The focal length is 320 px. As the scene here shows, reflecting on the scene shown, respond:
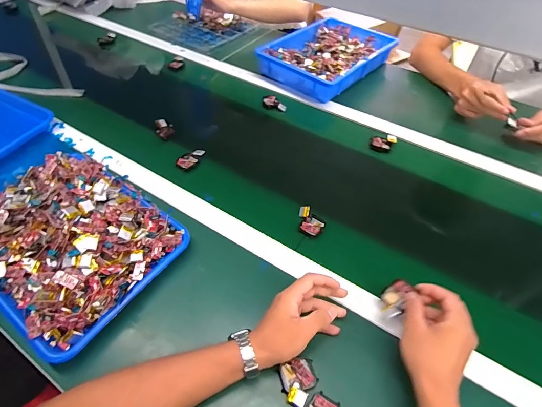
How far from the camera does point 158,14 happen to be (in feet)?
4.131

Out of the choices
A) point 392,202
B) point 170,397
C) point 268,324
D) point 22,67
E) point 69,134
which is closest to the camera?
point 170,397

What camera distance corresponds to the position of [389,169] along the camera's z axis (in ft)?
3.932

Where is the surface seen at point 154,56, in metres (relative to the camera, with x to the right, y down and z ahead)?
(-0.480, -0.600, 1.295)

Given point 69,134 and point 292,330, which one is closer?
point 292,330

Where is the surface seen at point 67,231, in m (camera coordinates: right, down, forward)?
(-0.283, 0.039, 0.432)

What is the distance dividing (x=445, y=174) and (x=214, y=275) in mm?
924

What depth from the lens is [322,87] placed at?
0.777 meters

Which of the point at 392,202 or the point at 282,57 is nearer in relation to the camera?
the point at 282,57

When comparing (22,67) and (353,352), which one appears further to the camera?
(22,67)

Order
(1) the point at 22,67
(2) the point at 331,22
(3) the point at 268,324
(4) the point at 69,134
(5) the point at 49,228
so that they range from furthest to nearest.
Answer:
(2) the point at 331,22 > (1) the point at 22,67 > (4) the point at 69,134 > (5) the point at 49,228 > (3) the point at 268,324

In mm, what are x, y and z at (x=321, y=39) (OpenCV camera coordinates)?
(141, -467, 934)

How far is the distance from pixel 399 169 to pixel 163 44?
88.3 centimetres

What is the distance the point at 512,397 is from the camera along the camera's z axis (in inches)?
19.34

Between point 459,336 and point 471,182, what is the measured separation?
80.8 cm

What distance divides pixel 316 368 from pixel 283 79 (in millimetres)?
679

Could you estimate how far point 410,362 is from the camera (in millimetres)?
385

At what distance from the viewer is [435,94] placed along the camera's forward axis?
919 mm

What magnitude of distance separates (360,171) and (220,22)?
0.724 meters

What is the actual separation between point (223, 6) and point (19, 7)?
2.647 ft

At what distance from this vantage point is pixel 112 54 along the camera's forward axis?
1.141 m

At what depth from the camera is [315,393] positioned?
40.2 centimetres

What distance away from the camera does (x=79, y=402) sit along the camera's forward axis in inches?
12.68
